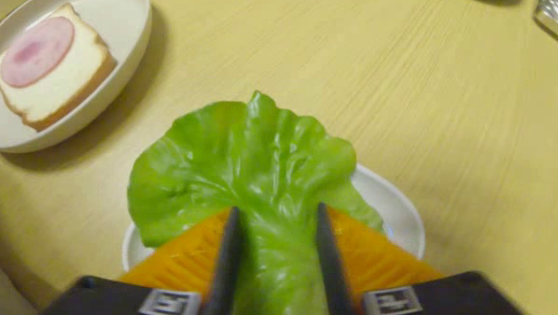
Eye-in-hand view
Operator: How far is it from the green lettuce leaf @ (248, 160) over to pixel (149, 40)?
Robot: Straight line: 0.168m.
Operator: Which of pixel (149, 40) and pixel (316, 207) is at the front, depth-wise?
Robot: Going with pixel (316, 207).
Operator: Pixel (470, 236) — depth?
Robot: The depth is 0.172m.
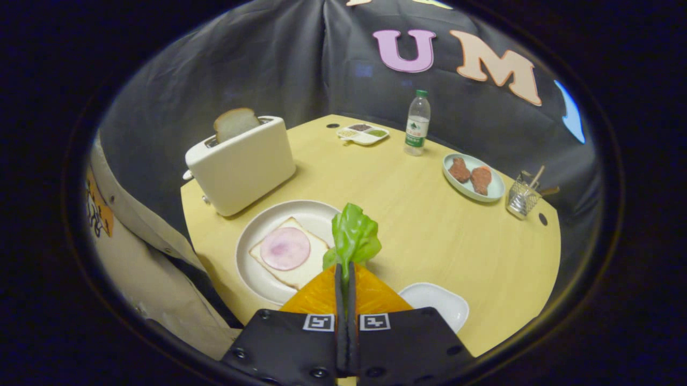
Operator: How far is it from the white toaster @ (242, 166) over to the leafy greens @ (352, 236)?
Robot: Straight line: 0.262m.
Operator: Which of the white toaster @ (242, 166) and pixel (470, 199) is at the front, depth-wise?
Robot: Going with the white toaster @ (242, 166).
Operator: The divided sauce dish @ (363, 133) — depth?
Robot: The depth is 0.557m.
